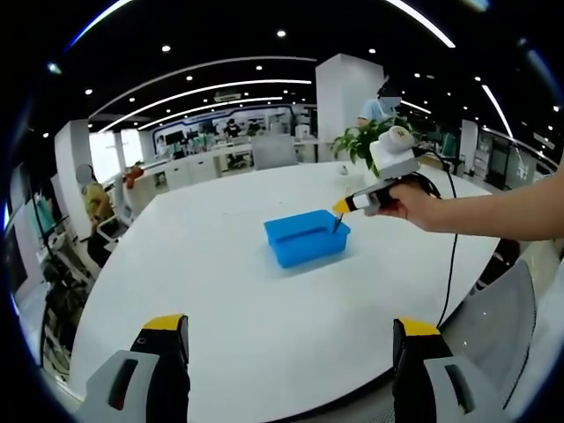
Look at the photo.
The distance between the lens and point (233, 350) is 8.8 in.
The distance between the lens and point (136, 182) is 82.4 in.
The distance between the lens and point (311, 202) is 25.6 in.
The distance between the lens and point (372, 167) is 26.8 in.
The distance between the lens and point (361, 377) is 6.9 in.
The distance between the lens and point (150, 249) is 17.7 in.
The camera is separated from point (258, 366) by 8.0 in.
